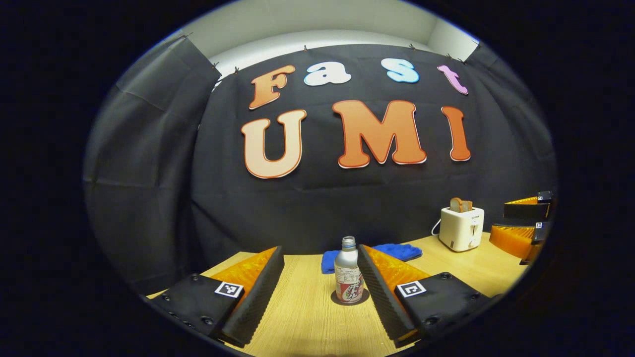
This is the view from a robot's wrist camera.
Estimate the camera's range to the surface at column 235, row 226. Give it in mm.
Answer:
685 millimeters
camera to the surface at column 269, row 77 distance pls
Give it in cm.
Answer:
73 centimeters
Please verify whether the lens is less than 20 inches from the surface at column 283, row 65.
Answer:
No
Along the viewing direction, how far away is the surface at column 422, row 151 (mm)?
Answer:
600 millimeters
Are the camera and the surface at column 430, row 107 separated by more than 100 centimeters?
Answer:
No
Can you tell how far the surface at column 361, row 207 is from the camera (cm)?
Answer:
63 centimeters
